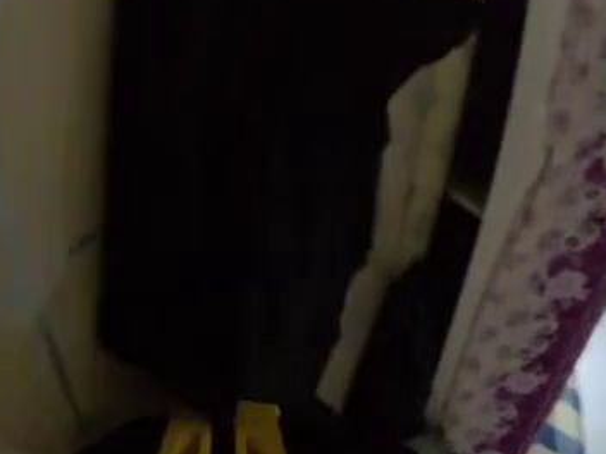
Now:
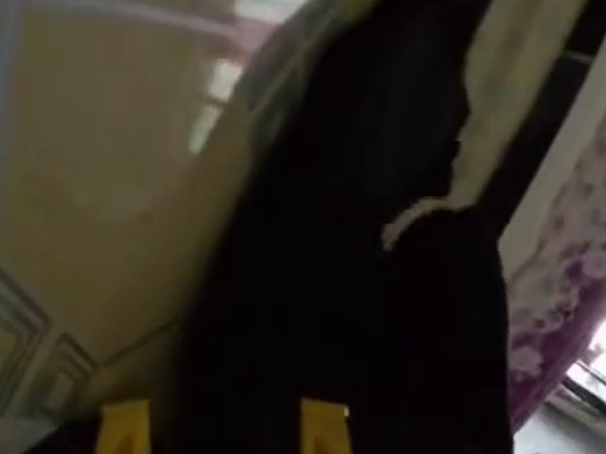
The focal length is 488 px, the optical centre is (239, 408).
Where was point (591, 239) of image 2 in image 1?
[605, 128]
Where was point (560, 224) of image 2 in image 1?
[563, 121]
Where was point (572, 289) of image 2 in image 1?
[600, 191]
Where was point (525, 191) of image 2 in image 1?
[511, 94]
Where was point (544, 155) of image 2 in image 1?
[518, 43]
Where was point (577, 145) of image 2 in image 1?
[553, 19]
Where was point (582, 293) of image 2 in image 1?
out of view
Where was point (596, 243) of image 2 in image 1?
out of view
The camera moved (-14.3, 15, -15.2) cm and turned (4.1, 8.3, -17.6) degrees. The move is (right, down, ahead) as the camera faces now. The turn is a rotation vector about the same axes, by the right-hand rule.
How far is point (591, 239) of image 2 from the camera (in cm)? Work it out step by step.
Match in image 1: (605, 128)
Lens distortion: too large to triangulate
Depth ≈ 98.9 cm
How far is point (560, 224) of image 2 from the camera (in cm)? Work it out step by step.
Match in image 1: (563, 121)
Lens distortion: too large to triangulate
Depth ≈ 100.5 cm
